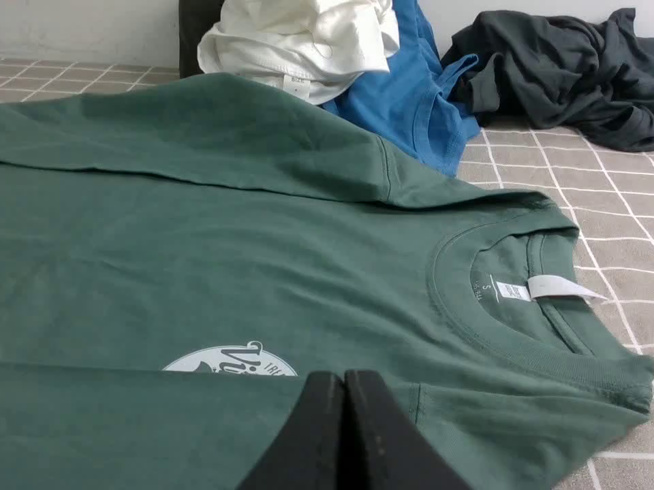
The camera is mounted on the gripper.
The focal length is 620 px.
Which lies at the greater depth: the point at x=488, y=318 or the point at x=330, y=467?
point at x=488, y=318
Can you tell how far the point at x=629, y=260 is from the camera in inches? Leave out the unit.
16.3
How far is the point at x=216, y=51 from me, looking through this camera in inches? Leave out the unit.
23.3
Checking: how far is the point at x=95, y=398 from my camera right now in inches? Leave out the unit.
12.2
how far is the point at x=488, y=318 from the point at x=629, y=260 in real life
(in inches) Leave out the unit.
5.0
